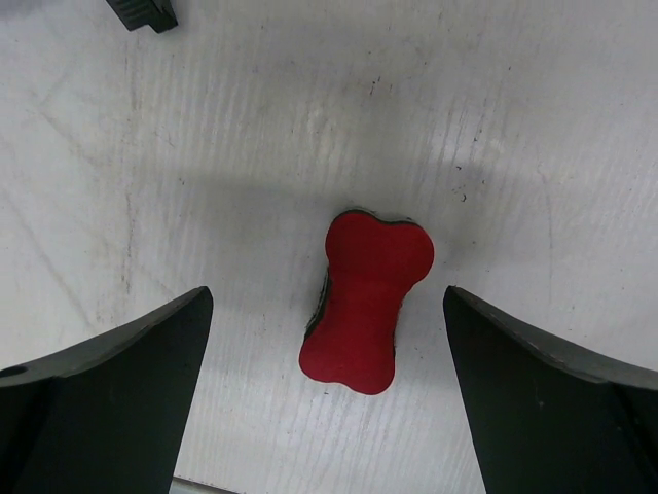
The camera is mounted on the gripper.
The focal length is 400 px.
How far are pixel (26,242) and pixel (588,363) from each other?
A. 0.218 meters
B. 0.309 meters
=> A
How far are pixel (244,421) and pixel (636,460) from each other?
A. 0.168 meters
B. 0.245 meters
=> A
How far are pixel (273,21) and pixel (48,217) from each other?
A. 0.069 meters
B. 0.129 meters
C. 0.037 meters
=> B
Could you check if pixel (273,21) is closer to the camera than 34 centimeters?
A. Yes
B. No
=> A
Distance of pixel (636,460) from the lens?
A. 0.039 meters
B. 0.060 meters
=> B
